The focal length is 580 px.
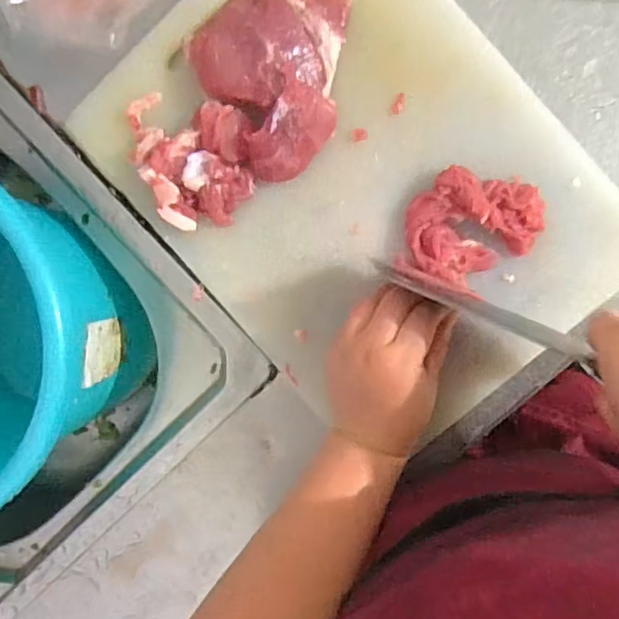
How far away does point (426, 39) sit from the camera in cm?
41.5

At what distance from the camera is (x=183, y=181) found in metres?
0.433

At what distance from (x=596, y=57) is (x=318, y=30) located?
0.676 feet

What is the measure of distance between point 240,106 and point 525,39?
21.8 centimetres

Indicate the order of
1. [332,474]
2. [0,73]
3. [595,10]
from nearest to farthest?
[332,474], [595,10], [0,73]

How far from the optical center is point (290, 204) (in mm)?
440

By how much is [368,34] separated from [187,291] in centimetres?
24.0

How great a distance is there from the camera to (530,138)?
41.4 cm

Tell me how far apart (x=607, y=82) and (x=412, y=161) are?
6.05 inches

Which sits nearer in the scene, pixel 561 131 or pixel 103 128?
pixel 561 131

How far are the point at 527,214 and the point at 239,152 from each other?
0.215 m

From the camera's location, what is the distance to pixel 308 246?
445 mm

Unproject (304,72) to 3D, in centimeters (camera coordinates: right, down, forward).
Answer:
(-0.4, -17.0, 41.5)

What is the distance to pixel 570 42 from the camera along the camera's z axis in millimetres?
422

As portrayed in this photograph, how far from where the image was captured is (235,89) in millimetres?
416

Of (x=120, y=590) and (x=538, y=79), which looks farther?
(x=120, y=590)

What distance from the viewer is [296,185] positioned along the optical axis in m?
0.437

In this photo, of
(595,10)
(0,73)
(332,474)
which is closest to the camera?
(332,474)

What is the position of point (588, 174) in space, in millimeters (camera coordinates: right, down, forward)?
(201, -97, 410)

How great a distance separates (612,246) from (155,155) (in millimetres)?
346

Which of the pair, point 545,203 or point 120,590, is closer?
point 545,203

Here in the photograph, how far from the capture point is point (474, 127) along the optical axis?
42.2cm

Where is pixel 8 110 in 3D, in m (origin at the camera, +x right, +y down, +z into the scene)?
(-0.246, -0.163, 0.479)
